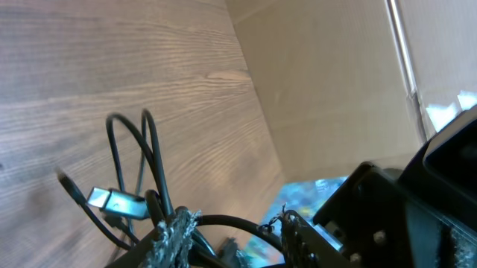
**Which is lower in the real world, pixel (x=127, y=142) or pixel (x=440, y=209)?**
pixel (x=127, y=142)

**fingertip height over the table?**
about 29.5 centimeters

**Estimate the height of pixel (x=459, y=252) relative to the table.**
about 37.0 centimeters

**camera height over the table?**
about 35.3 centimeters

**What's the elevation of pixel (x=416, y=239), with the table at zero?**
about 35.3 centimeters

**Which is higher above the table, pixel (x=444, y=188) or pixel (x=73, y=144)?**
pixel (x=444, y=188)

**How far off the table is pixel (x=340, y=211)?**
about 31.2 centimeters

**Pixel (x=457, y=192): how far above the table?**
about 37.8 centimeters

